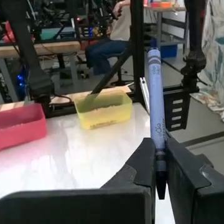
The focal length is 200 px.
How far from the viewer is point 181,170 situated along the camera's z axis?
0.222ft

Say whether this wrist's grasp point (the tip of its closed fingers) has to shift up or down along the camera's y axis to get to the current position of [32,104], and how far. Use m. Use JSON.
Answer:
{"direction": "up", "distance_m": 0.046}

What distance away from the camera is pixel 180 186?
0.067m

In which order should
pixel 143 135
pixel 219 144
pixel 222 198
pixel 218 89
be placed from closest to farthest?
pixel 222 198 → pixel 143 135 → pixel 219 144 → pixel 218 89

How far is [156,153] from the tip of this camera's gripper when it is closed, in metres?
0.015

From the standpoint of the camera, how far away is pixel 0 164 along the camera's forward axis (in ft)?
1.896

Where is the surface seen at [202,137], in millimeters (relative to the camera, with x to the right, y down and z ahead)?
(872, 250, 1840)

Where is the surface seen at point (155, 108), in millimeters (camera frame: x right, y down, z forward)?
(23, -2, 103)

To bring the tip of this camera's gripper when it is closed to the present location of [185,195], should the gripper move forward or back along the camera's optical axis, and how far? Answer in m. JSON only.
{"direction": "back", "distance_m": 0.044}

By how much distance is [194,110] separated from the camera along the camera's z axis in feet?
7.684

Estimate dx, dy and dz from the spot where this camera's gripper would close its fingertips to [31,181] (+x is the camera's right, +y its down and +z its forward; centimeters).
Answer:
(-21.6, 14.7, 40.4)

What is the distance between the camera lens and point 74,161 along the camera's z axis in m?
0.556

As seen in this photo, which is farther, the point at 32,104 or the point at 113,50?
the point at 113,50

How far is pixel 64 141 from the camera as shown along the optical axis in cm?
63.9

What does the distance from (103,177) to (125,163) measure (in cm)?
44.1

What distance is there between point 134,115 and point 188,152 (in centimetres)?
64.5

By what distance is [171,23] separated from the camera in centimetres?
370.9

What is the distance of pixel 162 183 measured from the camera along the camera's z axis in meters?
0.092

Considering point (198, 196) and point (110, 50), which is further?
point (110, 50)

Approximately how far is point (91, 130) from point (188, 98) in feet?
1.487

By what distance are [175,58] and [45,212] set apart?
399.6cm

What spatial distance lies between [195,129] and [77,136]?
5.423 ft

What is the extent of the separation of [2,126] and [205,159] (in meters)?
0.613

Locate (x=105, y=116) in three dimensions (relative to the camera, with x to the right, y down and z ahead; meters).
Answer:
(-0.019, 0.016, 0.690)

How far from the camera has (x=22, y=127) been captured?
0.629 meters

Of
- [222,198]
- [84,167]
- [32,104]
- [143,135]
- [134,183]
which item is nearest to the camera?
[222,198]
